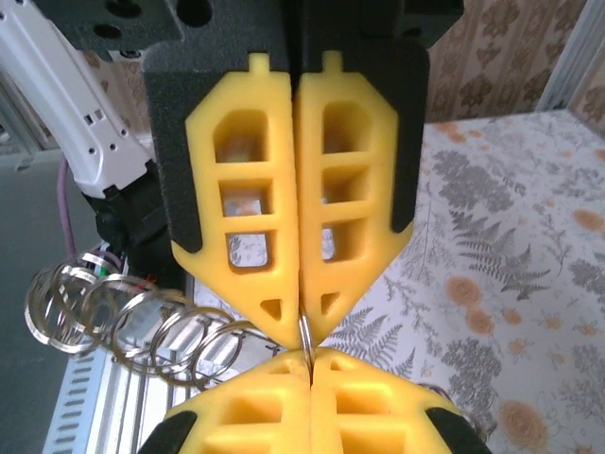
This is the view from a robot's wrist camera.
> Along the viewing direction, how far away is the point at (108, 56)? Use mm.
around 98 millimeters
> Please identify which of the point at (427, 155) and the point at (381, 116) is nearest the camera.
the point at (381, 116)
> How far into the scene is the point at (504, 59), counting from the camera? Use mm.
around 700 millimeters
